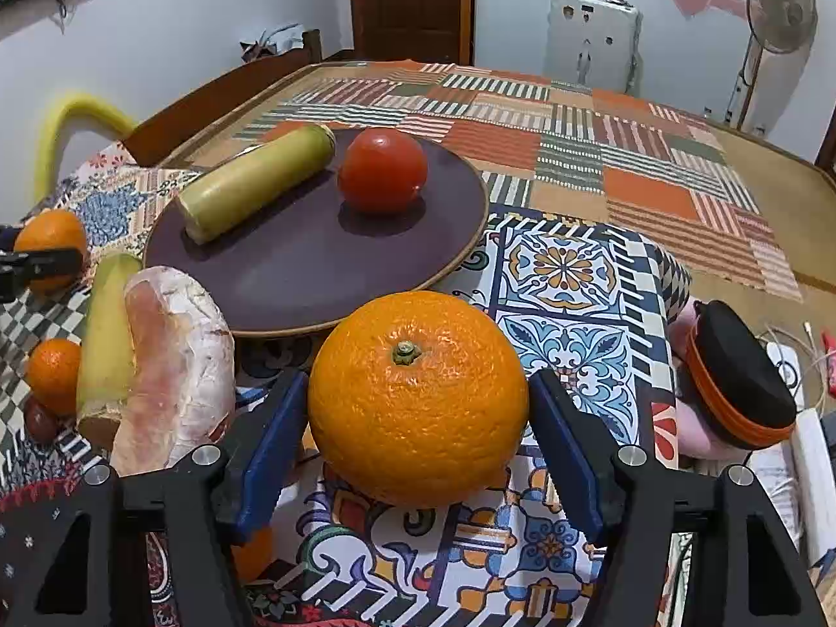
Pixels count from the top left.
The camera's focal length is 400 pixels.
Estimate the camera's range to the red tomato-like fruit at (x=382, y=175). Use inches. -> 7.8 inches.
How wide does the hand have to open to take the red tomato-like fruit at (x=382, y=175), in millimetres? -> 43 millimetres.
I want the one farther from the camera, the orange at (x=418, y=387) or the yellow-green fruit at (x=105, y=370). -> The yellow-green fruit.
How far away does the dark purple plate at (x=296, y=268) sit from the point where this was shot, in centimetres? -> 19.2 centimetres.
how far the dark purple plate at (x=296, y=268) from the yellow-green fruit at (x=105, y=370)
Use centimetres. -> 10.5 centimetres.
